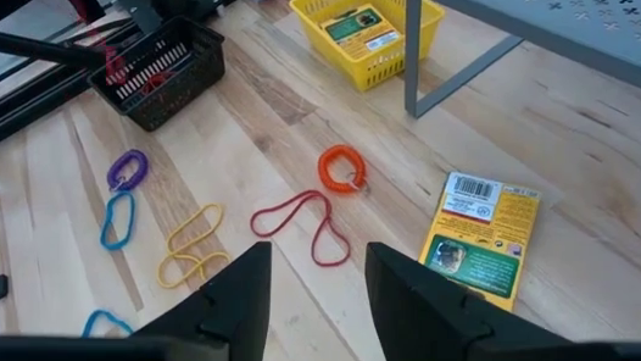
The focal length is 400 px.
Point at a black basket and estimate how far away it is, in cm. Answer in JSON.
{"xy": [141, 101], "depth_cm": 45.6}
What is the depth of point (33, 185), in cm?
49.9
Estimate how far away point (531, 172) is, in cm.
34.3
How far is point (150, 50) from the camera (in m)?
0.542
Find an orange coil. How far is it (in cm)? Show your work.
Location: (336, 151)
Opposite edges: (318, 169), (364, 169)
Span in the image = 364 - 318 = 46 px
Real span: about 4.5 cm
Distance from the camera = focal length * real span / span in the image = 400 * 4.5 / 46 = 39.1 cm
